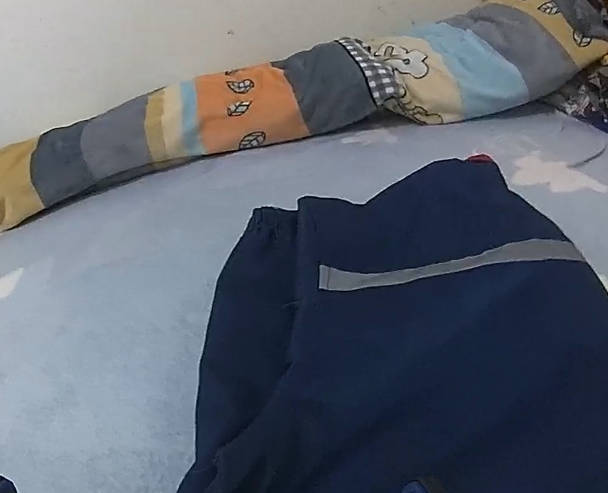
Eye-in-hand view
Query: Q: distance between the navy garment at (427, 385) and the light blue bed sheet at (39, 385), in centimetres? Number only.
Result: 30.1
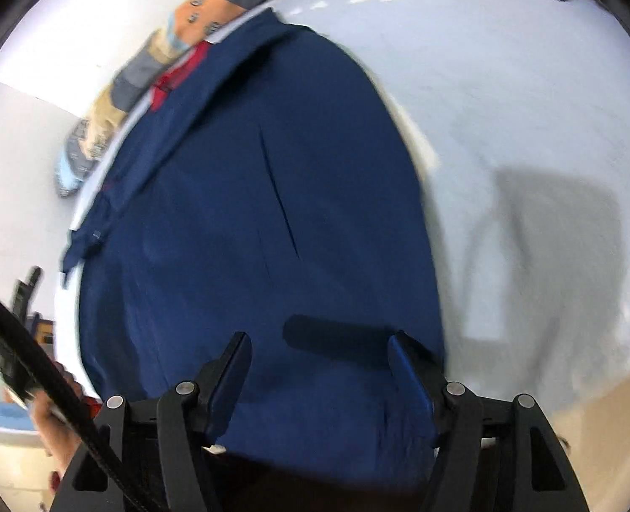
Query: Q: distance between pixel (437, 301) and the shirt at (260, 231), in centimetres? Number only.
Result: 10.9
